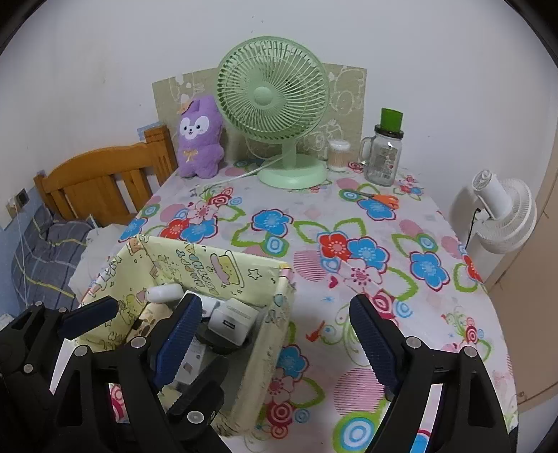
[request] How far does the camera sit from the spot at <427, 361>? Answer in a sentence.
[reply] The depth is 55 millimeters.
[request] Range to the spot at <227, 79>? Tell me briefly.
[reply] Somewhere near 330 millimeters.
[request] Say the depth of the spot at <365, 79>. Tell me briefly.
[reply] 456 millimeters from the camera.
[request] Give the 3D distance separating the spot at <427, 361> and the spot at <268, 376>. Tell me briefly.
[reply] Approximately 133 millimeters.
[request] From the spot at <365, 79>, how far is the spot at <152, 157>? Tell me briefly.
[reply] 652 millimeters
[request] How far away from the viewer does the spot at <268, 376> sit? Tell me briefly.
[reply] Roughly 147 millimeters.
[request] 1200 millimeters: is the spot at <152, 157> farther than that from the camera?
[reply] no
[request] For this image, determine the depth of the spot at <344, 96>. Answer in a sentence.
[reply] The depth is 495 millimeters.
